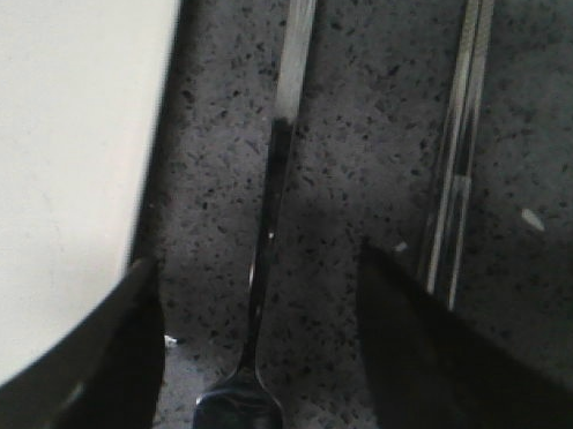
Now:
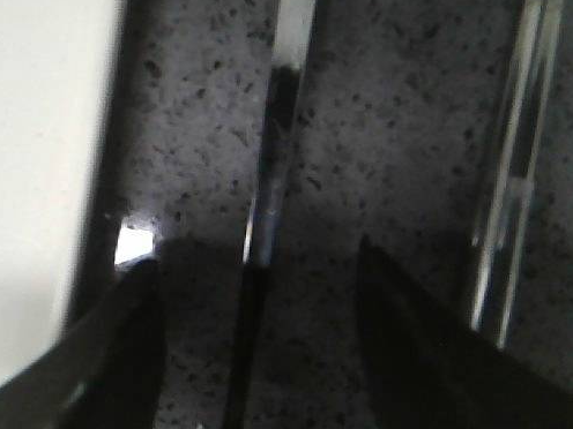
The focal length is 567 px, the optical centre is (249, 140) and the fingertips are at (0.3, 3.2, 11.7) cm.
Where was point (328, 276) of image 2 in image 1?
[320, 252]
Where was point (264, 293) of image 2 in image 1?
[270, 267]
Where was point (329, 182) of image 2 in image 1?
[320, 180]
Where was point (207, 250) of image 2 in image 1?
[227, 233]
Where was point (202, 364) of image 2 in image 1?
[222, 323]
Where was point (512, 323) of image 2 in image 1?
[460, 288]
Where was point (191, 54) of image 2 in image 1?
[217, 86]
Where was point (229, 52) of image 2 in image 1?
[245, 84]
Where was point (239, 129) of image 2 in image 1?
[252, 140]
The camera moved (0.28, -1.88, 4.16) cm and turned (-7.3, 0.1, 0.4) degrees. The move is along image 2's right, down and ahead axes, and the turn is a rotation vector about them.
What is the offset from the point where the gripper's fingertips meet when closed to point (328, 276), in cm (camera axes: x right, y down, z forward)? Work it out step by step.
Same point in image 1: (320, 252)
Lens distortion: small
Corrected for the turn = (320, 252) rotated by (7.3, -0.1, -0.4) degrees = (318, 178)
Shift in y = 178 − 276 = -98 px
Pixels from centre = 178 − 140 = 38 px
Depth = (focal length × move down − pixels from centre × move ahead) / shift = (567 × (-1.88) − 38 × 4.16) / (-98) = (-1065.96 − 158.08) / (-98) = -1224.04 / (-98) = 12.5 cm
Right of the camera = (x − centre x) × depth / focal length = (328 − 249) × 12.5 / 567 = 1.7 cm
Down from the camera = (y − centre y) × depth / focal length = (276 − 140) × 12.5 / 567 = 3.0 cm
Offset = (right, down, depth) − fingertips = (1.7, 3.0, 12.5) − (0.3, 3.2, 11.7) = (1.4, -0.2, 0.8) cm
If I closed now, would that point be between the fingertips? maybe
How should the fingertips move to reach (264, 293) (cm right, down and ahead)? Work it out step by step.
Same point in image 1: (270, 267)
Lens distortion: small
Corrected for the turn = (270, 267) rotated by (7.3, -0.1, -0.4) degrees = (269, 193)
Shift in y = 193 − 293 = -100 px
Pixels from centre = 193 − 140 = 53 px
Depth = (focal length × move down − pixels from centre × move ahead) / shift = (567 × (-1.88) − 53 × 4.16) / (-100) = (-1065.96 − 220.48) / (-100) = -1286.44 / (-100) = 12.9 cm
Right of the camera = (x − centre x) × depth / focal length = (264 − 249) × 12.9 / 567 = 0.3 cm
Down from the camera = (y − centre y) × depth / focal length = (293 − 140) × 12.9 / 567 = 3.5 cm
Offset = (right, down, depth) − fingertips = (0.3, 3.5, 12.9) − (0.3, 3.2, 11.7) = (0.0, 0.3, 1.2) cm
If I closed now, would that point be between the fingertips? maybe
